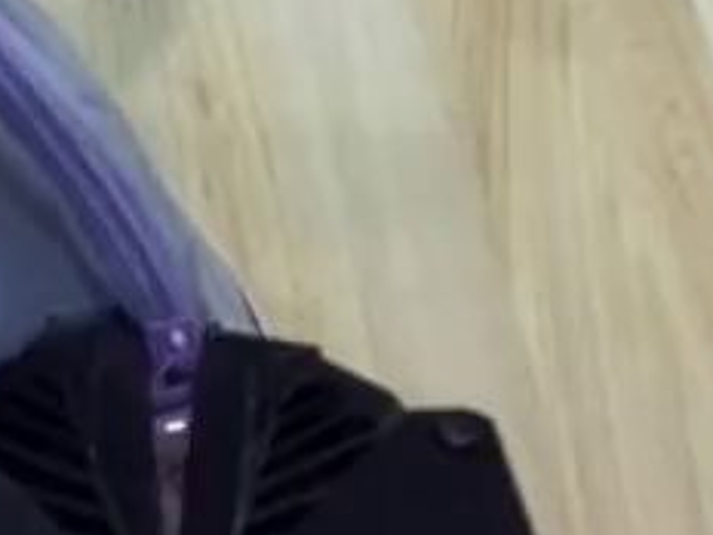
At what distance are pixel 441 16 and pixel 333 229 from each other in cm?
8.8

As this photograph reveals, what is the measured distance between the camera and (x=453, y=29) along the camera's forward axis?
14.75 inches

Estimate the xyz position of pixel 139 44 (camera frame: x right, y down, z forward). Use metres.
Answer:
(-0.067, -0.069, 0.340)

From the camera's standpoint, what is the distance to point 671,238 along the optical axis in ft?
1.201

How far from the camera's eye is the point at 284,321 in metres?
0.319

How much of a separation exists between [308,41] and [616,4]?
0.109m

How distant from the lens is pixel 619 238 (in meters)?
0.361

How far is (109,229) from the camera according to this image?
0.643 feet

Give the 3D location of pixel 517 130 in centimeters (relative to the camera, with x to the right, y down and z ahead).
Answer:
(4.9, -4.3, 36.6)

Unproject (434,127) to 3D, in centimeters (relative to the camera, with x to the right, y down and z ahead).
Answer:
(2.3, -4.4, 35.8)

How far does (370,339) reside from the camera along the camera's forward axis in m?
0.325

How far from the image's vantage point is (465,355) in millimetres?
331

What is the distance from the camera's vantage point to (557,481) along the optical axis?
324 mm

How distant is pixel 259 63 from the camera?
35.0 centimetres
